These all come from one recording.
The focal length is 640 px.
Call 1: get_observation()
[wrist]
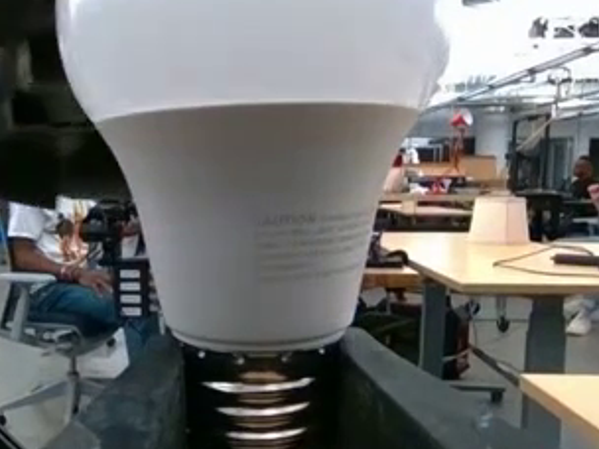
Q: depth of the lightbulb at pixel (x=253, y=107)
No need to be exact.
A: 8 centimeters
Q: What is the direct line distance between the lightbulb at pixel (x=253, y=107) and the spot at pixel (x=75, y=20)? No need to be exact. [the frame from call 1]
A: 3 centimeters
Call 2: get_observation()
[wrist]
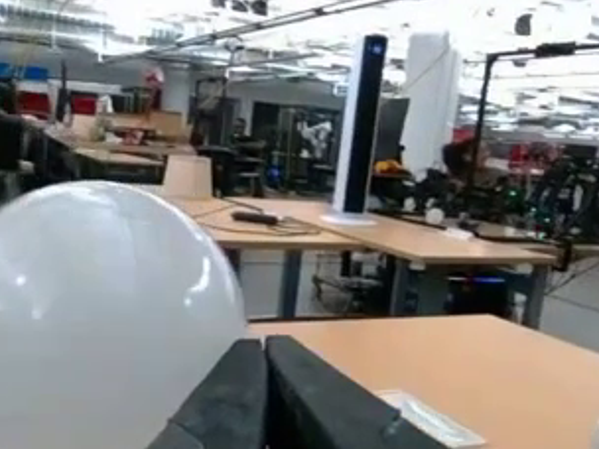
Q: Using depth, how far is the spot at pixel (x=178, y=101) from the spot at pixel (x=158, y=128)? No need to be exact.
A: 85 centimeters
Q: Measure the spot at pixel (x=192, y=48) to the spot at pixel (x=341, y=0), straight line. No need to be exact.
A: 125 centimeters
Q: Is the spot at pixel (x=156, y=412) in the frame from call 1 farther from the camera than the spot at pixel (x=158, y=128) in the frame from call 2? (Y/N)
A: N
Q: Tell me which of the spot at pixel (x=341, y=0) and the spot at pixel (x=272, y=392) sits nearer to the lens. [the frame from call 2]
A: the spot at pixel (x=272, y=392)
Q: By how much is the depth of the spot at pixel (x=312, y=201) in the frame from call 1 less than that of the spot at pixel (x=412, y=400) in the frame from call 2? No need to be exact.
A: 88 centimeters
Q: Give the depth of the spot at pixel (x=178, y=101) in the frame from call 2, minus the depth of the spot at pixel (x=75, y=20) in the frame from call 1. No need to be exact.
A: 517 centimeters
